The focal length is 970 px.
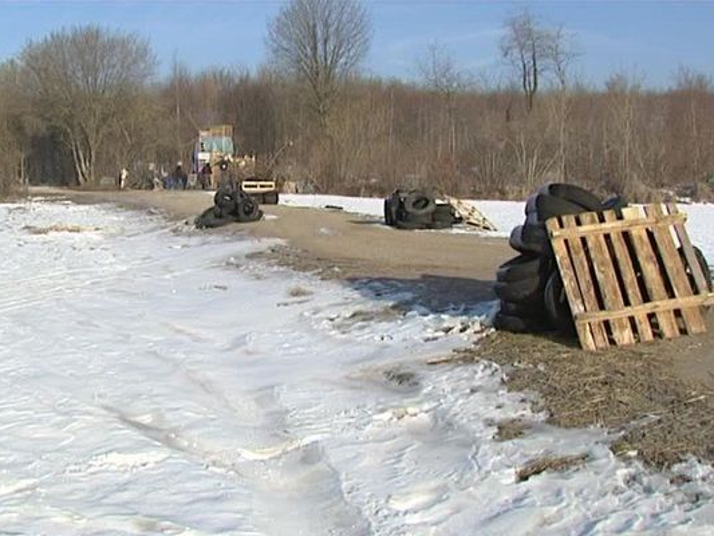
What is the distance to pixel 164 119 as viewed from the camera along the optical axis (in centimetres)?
7165

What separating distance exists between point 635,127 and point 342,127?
16.3 meters

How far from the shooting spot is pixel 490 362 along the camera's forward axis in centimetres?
795

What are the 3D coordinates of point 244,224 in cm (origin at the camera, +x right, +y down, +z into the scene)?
(-289, -112, 2495)

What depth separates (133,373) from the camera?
29.4ft

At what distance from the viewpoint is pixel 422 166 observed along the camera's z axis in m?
46.8

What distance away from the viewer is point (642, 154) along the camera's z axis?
4106 centimetres

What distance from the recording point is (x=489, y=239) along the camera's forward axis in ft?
62.3

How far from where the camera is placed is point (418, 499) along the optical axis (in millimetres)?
5438

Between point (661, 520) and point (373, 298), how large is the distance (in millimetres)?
7363

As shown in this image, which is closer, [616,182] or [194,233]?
[194,233]

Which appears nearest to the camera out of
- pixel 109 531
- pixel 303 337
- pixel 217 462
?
pixel 109 531

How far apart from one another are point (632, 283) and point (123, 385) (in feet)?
14.6

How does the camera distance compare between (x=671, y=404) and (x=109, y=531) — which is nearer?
(x=109, y=531)

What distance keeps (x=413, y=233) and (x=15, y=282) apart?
8.48 metres

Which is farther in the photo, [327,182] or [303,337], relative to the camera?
[327,182]

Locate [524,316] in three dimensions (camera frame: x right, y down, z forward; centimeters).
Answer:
(152, 44, 879)

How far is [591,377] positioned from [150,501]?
3401 millimetres

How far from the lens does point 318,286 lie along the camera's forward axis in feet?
44.0

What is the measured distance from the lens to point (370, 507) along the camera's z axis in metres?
5.37

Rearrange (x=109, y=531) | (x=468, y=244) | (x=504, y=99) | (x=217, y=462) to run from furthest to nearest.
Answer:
1. (x=504, y=99)
2. (x=468, y=244)
3. (x=217, y=462)
4. (x=109, y=531)

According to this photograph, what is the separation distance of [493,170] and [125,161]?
3401 cm

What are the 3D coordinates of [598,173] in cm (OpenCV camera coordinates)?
(1033, -404, 4146)
